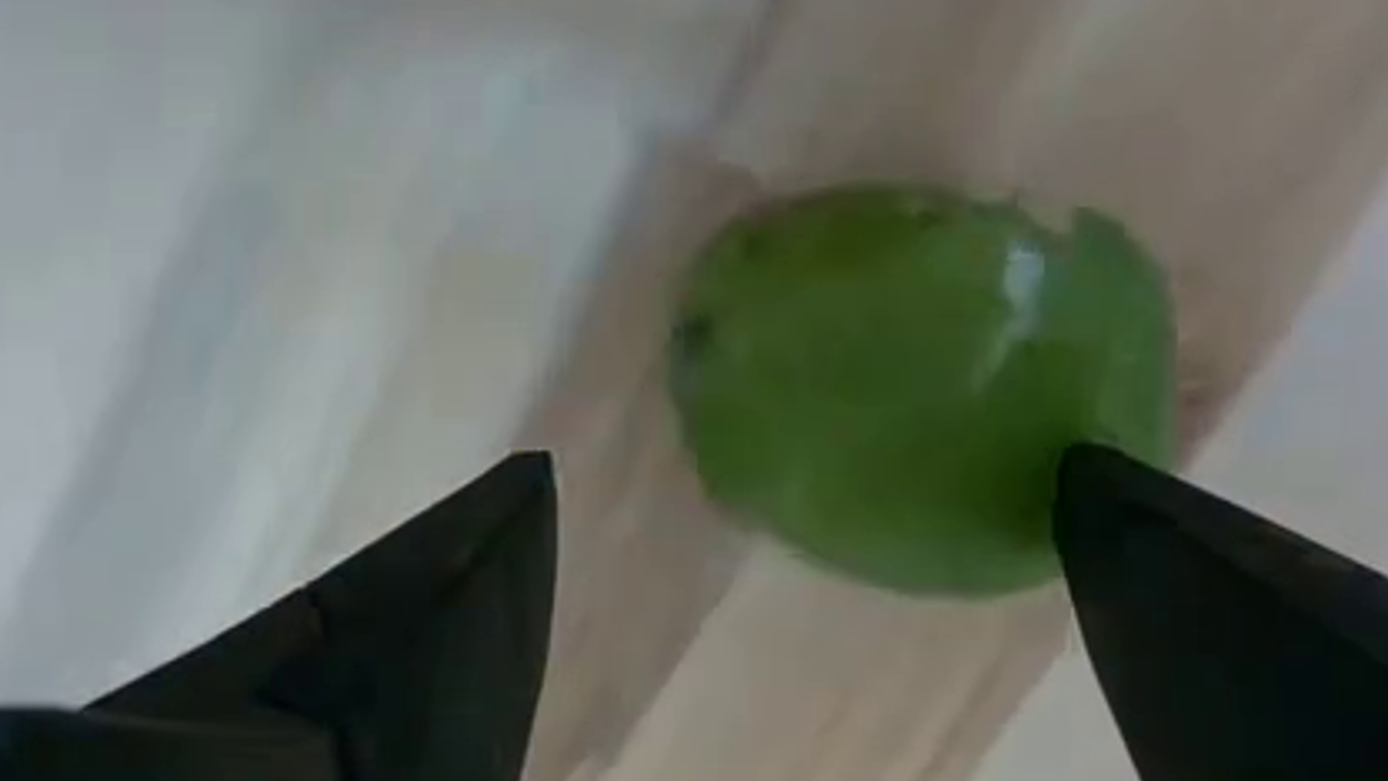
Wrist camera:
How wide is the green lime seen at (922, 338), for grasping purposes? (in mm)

56 millimetres

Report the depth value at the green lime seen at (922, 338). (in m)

0.111 metres

